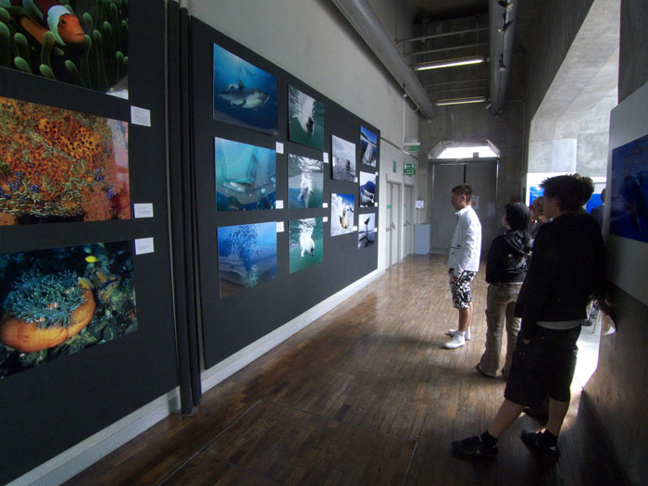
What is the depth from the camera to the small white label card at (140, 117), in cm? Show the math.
Edges: (130, 106), (150, 126)
Physical size across the view ≈ 18.5 cm
Size in the image = √((150 - 130)² + (126 - 106)²) = 28 px
Focal length ≈ 350 px
Depth = focal length × physical size / size in the image = 350 × 18.5 / 28 = 231.2 cm
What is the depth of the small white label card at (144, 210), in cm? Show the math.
Edges: (133, 210), (153, 210)
Physical size across the view ≈ 13.1 cm
Size in the image = 153 - 133 = 20 px
Depth = focal length × physical size / size in the image = 350 × 13.1 / 20 = 229.2 cm
